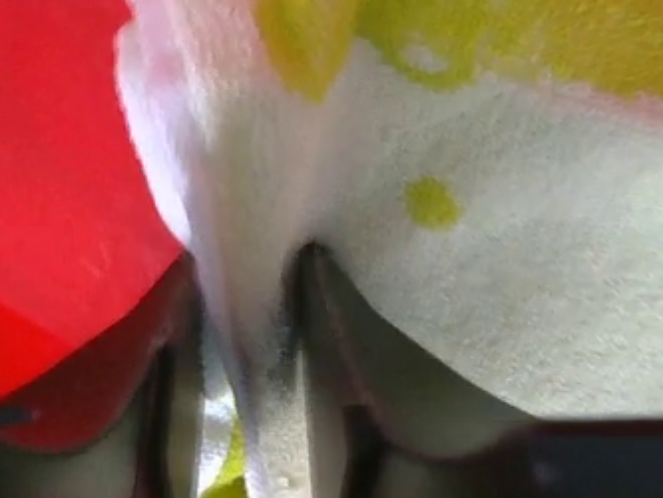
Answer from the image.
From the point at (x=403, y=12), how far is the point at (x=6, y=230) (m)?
I get 0.116 meters.

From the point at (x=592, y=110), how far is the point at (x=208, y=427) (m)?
I get 0.079 meters.

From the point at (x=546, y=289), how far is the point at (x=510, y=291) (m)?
I get 0.006 meters.

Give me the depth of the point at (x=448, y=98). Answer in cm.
It's roughly 12.1 centimeters from the lens.

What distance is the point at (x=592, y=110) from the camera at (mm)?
116 millimeters or so.

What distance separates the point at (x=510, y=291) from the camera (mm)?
Its depth is about 133 millimeters.

